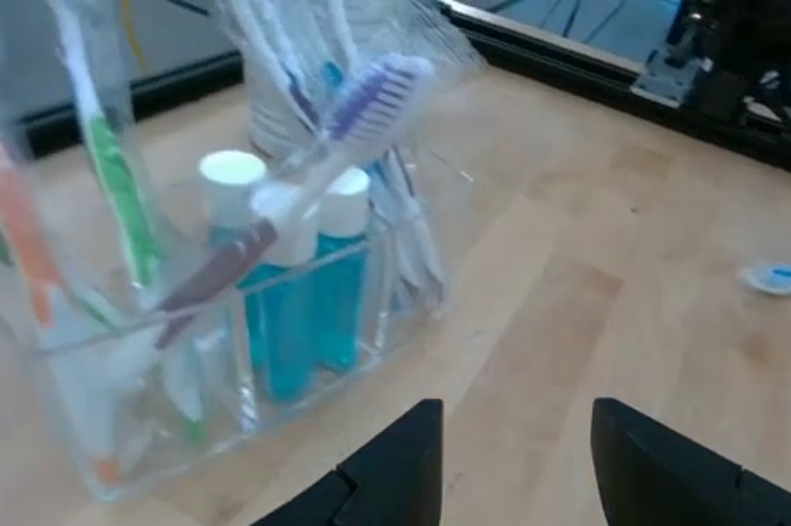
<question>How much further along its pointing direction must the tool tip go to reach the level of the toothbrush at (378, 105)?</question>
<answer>~5 centimetres</answer>
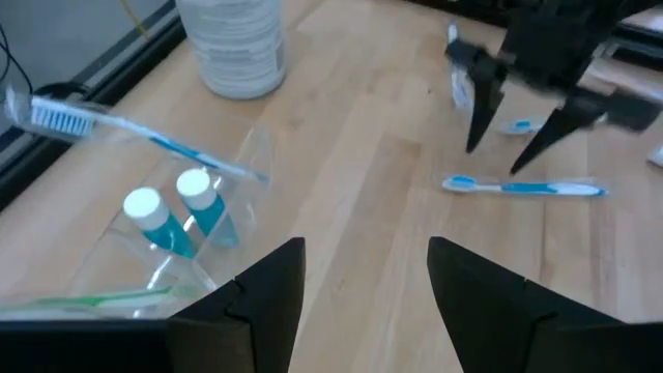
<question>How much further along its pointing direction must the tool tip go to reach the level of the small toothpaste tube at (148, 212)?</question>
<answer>~10 centimetres</answer>
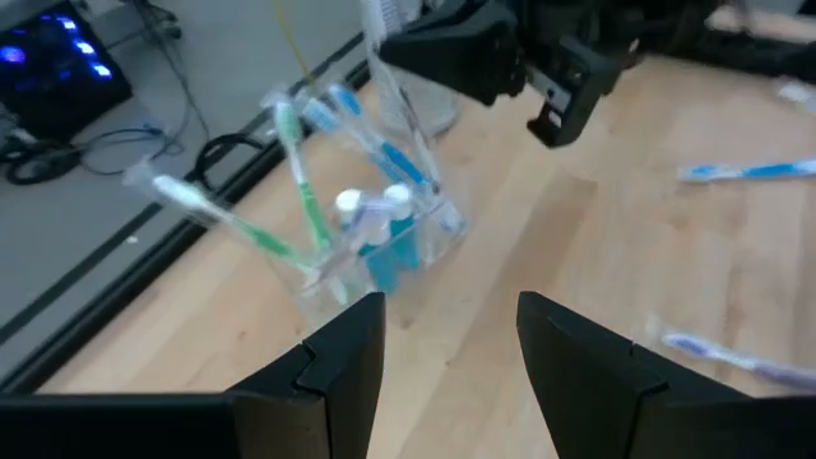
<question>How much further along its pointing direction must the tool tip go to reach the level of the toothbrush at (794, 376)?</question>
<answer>~16 centimetres</answer>
